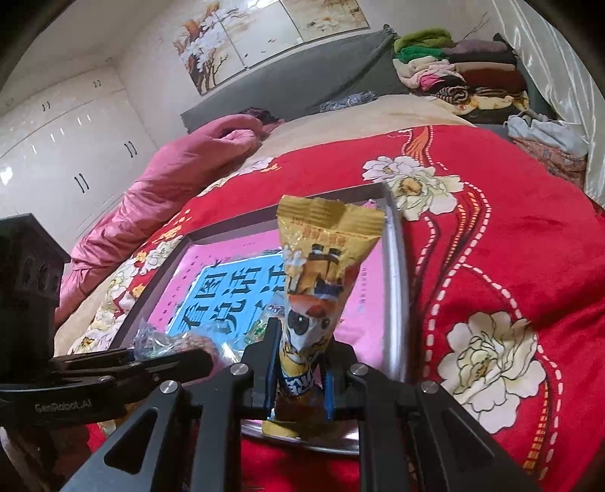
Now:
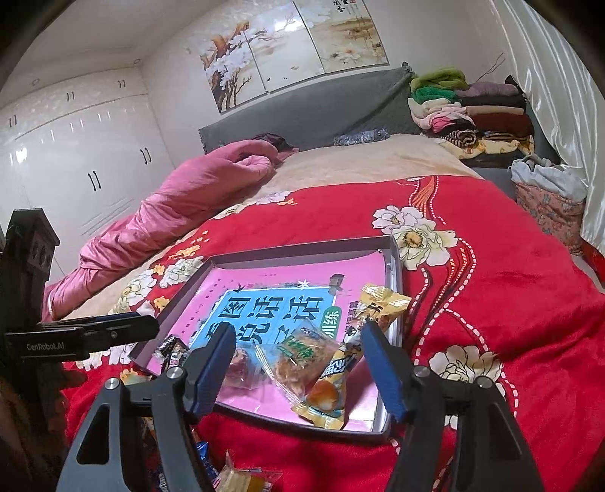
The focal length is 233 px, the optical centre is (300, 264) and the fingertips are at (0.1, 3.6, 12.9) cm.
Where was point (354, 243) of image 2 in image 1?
[341, 194]
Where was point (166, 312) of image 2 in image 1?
[142, 300]
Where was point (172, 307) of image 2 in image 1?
[148, 294]
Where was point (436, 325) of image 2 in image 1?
[453, 286]
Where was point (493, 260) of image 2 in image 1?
[509, 204]
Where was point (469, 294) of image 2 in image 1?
[488, 244]
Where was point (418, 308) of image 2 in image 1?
[426, 265]
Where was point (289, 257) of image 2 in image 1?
[269, 220]
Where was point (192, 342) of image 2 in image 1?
[168, 330]
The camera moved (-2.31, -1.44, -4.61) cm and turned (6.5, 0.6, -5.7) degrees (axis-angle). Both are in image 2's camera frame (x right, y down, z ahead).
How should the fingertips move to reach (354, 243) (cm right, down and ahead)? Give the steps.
Same point in image 1: (341, 194)
Lens distortion: too large to triangulate
Estimated depth ≈ 29.0 cm
Right of the camera ≈ 7.0 cm
Down from the camera ≈ -2.7 cm
From the fingertips = (right, down, depth) − fingertips = (7.0, -2.7, 29.0) − (0.1, 3.6, 12.9) = (6.9, -6.3, 16.1) cm
Is that point where the fingertips would close? no
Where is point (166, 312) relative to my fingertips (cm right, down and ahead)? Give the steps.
Same point in image 1: (142, 300)
Lens distortion: too large to triangulate
Estimated depth ≈ 29.4 cm
Right of the camera ≈ -19.5 cm
Down from the camera ≈ 7.0 cm
From the fingertips = (right, down, depth) − fingertips = (-19.5, 7.0, 29.4) − (0.1, 3.6, 12.9) = (-19.6, 3.4, 16.5) cm
Is that point where the fingertips would close? no
